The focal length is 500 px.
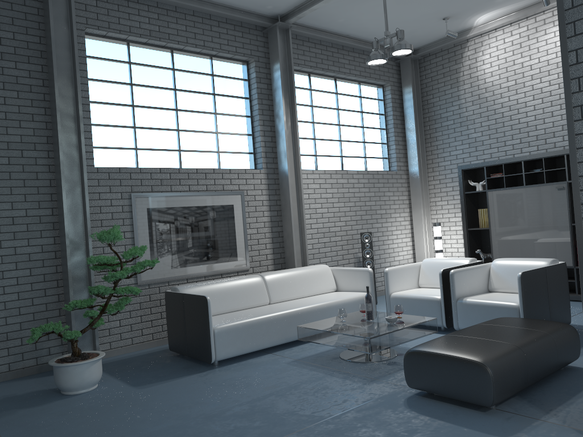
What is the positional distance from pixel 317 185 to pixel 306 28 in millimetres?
2207

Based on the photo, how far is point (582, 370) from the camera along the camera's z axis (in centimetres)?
372

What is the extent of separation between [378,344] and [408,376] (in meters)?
0.59

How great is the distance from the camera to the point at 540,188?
6604mm

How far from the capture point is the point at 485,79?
304 inches

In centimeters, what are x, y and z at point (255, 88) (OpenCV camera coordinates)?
(-48, -174, 675)

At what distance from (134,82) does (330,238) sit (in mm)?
3427

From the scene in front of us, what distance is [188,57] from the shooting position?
6.33m

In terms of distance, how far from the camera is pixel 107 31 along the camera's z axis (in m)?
5.50

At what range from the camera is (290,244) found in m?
6.64

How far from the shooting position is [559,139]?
6939mm

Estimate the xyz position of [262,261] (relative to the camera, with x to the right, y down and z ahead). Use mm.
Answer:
(-377, 564, 6625)

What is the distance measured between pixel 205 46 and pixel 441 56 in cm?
411

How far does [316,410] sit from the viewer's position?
3.34m

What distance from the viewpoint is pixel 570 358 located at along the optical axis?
3.67m

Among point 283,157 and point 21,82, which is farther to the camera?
point 283,157

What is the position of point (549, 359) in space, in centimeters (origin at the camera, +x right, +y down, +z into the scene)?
(177, 97, 345)

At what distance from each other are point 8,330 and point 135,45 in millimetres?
3386

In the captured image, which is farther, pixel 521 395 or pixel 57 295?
pixel 57 295

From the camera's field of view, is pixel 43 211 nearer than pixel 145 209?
Yes

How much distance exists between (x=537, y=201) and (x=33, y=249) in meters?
6.02

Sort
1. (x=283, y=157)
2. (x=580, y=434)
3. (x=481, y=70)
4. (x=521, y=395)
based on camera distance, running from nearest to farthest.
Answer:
1. (x=580, y=434)
2. (x=521, y=395)
3. (x=283, y=157)
4. (x=481, y=70)

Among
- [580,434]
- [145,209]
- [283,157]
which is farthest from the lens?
[283,157]
